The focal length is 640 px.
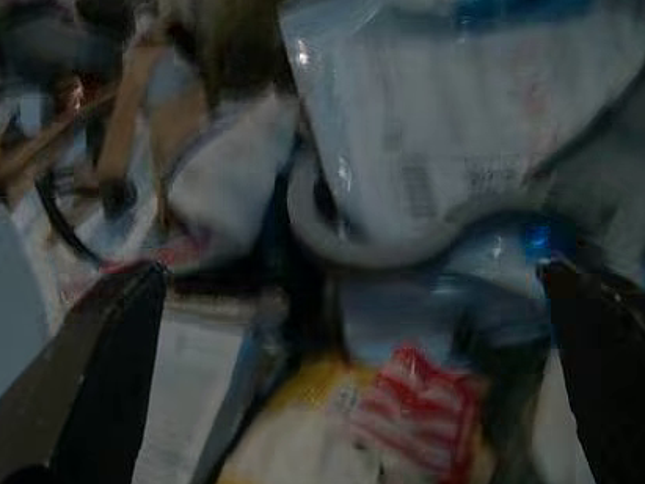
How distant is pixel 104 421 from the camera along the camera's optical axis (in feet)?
0.256

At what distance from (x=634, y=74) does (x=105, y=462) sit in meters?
0.231

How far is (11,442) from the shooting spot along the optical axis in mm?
67

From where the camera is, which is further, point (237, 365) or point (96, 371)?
point (237, 365)

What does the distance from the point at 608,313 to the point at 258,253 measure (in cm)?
17.6

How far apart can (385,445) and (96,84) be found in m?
0.355

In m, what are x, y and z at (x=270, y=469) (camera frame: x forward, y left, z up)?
(0.194, 0.015, -0.067)

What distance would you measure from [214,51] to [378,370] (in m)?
0.223

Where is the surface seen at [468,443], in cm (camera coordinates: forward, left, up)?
(19.6, -4.4, -6.0)

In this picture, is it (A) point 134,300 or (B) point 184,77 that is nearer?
(A) point 134,300

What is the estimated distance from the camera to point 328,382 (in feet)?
0.699

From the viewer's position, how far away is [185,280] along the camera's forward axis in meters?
0.257

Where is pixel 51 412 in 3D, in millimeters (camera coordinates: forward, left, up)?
(70, 29, -18)

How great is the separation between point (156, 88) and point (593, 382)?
13.05 inches

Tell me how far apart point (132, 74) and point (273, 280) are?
19.7cm

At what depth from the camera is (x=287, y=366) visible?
0.784 feet

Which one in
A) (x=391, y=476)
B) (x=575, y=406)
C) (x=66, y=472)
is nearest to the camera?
(x=66, y=472)

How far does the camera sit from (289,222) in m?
0.247

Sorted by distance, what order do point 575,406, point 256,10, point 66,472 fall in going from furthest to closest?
point 256,10 > point 575,406 > point 66,472

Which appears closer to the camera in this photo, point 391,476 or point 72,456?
point 72,456

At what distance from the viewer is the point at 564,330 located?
102mm

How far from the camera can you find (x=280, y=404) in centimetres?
21.6

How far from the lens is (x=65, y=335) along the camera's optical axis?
0.266ft
